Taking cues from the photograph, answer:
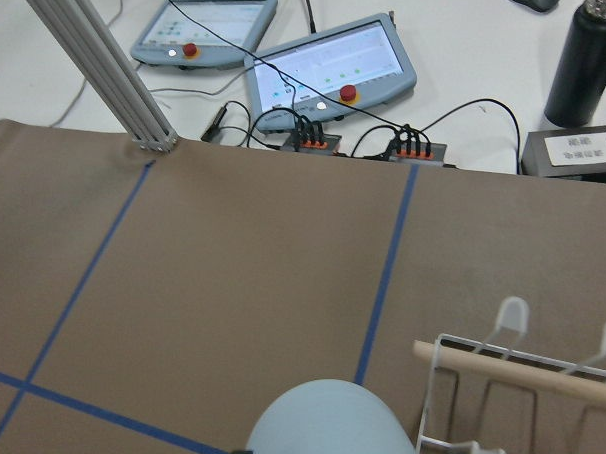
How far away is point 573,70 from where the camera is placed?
2.079ft

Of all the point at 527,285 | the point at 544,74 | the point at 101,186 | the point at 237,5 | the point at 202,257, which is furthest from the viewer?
the point at 237,5

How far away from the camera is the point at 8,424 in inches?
21.61

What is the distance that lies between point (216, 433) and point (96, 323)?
22.2 cm

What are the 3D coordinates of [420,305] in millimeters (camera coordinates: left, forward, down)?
(-131, 515, 87)

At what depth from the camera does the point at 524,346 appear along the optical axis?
46.9 centimetres

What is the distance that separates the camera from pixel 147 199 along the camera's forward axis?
0.69 m

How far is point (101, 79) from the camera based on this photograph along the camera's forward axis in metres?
0.61

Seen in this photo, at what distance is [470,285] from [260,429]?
0.39 meters

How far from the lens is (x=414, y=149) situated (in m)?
0.71

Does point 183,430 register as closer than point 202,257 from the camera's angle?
Yes

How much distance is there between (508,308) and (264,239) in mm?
338

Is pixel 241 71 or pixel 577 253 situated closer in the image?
pixel 577 253

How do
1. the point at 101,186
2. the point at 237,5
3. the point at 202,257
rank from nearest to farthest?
the point at 202,257
the point at 101,186
the point at 237,5

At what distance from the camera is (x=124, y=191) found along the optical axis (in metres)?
0.71

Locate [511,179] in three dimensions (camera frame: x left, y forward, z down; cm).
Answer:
(-25.9, 57.1, -5.9)

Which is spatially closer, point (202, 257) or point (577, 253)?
point (577, 253)

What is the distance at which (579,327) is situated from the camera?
0.47 meters

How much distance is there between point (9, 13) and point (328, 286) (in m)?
1.37

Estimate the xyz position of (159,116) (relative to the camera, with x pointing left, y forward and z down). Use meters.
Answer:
(0.211, 0.680, -0.162)

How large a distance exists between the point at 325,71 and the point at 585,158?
46.2cm

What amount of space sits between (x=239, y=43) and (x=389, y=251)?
627 millimetres

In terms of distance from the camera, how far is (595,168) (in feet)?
1.94
